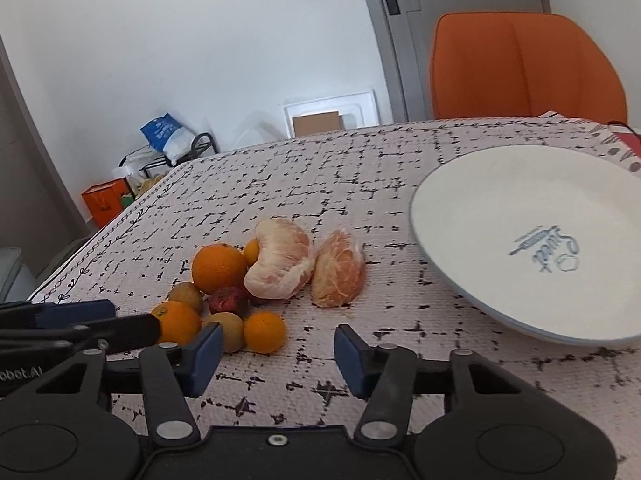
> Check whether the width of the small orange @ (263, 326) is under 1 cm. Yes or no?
no
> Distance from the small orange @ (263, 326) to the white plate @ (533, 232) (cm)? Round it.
20 cm
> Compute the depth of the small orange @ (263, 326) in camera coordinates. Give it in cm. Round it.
19 cm
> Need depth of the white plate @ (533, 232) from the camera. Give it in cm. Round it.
20 cm
